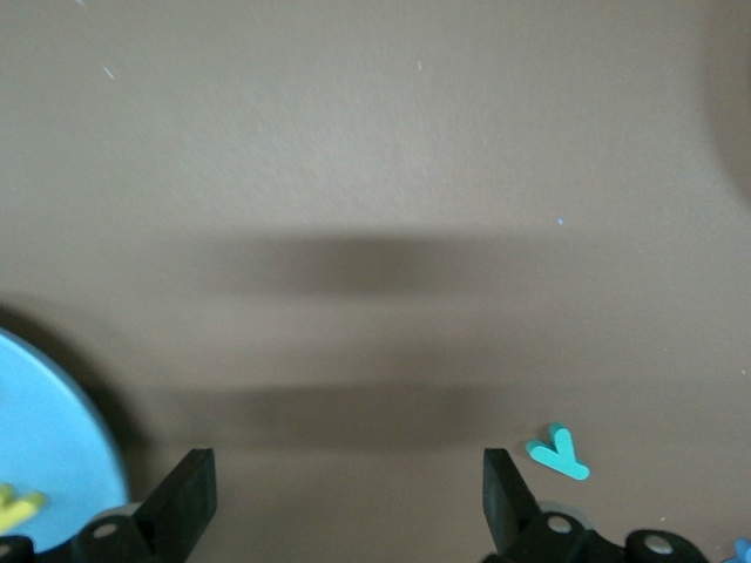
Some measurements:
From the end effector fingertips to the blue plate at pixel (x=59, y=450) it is 6.2 in.
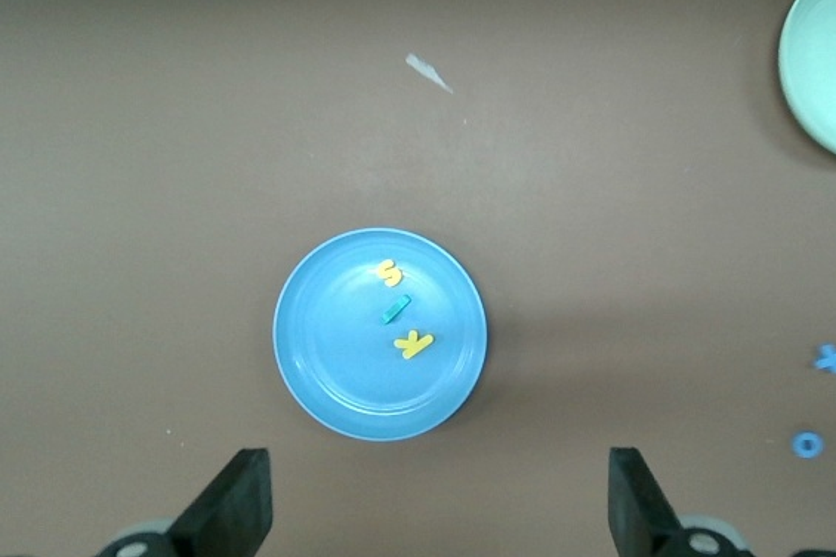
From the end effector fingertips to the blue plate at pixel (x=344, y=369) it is 15.9 in.
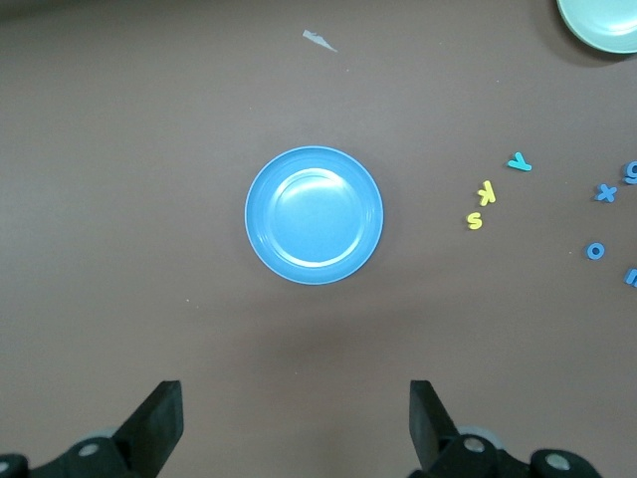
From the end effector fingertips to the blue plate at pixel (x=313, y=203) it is 16.5 in.
